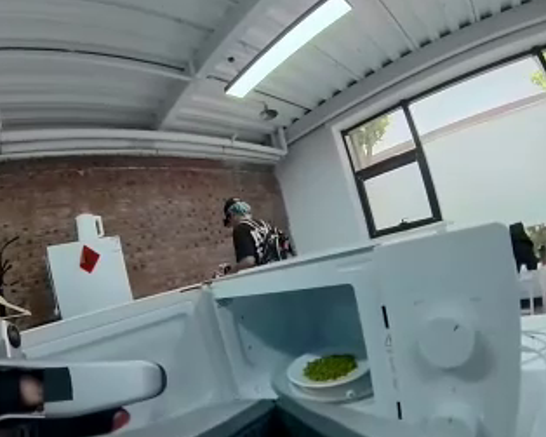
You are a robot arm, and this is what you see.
Query: I want to know how far the spot at (489, 180) is from the green food seen at (329, 369). In metres, please. No need to be exact.
Result: The distance is about 2.8 metres.
Query: Checking: how far is the green food seen at (329, 369) from my camera right now, in metres? No need to be exact.
Result: About 0.4 metres from the camera.
Query: Estimate how far from the lens the spot at (388, 180) is. In metres, please. No need to be exact.
Result: The depth is 2.9 metres.
Query: Can you tell how far the spot at (185, 220) is from the camera, in metres? No need to be exact.
Result: Somewhere near 2.8 metres.
Query: Measure how much further back the spot at (99, 232) is relative to the spot at (411, 262). In metres, please. No need to be exact.
Result: Around 1.6 metres, I think.
Query: What is the Euclidean distance between the spot at (185, 220) and the spot at (117, 176), in metres? No need to be exact.
Result: About 0.8 metres.
Query: From this vantage point, how far off is the spot at (489, 180), in metres? No need to be exact.
Result: About 2.1 metres.
